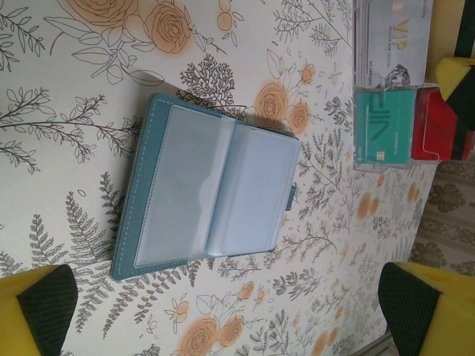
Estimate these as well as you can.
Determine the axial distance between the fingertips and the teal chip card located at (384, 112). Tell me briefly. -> The teal chip card located at (384, 112): 0.249 metres.
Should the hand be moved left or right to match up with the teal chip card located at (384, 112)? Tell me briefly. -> From what I can see, right.
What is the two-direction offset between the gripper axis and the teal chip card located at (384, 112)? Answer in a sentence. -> The gripper should go 0.170 metres right and 0.023 metres down.
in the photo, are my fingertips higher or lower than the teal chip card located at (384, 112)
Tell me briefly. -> The fingertips are lower in the photo.
